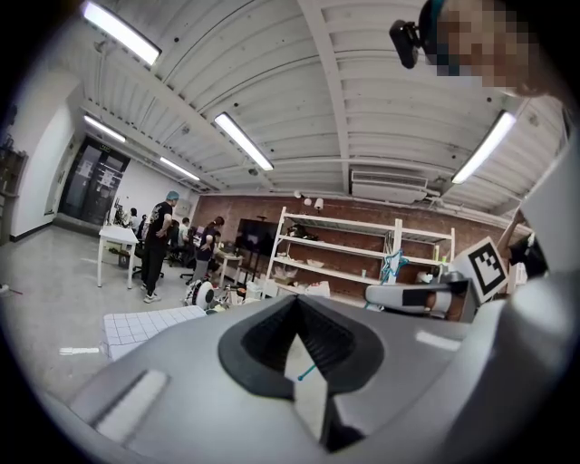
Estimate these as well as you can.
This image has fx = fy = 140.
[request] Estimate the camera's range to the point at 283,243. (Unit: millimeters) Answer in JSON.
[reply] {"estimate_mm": 3064}
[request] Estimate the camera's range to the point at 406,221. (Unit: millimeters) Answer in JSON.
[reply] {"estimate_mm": 2250}
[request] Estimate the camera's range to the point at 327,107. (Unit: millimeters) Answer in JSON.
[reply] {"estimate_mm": 1257}
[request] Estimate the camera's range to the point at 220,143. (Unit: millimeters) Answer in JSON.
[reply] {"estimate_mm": 2066}
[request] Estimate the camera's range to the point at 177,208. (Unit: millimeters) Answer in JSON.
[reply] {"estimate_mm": 4223}
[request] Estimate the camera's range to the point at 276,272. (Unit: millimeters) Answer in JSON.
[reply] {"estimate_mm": 2276}
